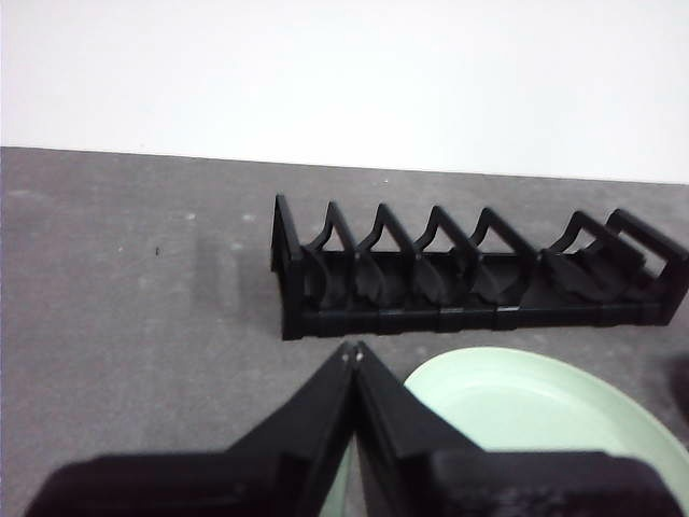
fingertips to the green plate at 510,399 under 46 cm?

Yes

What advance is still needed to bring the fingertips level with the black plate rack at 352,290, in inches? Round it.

That'd be 11 in.

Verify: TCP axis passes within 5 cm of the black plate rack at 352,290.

No

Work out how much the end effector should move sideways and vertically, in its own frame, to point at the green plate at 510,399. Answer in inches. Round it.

Move the gripper 5 in right and 6 in down.

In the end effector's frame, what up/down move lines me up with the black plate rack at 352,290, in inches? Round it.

Shift 4 in down.

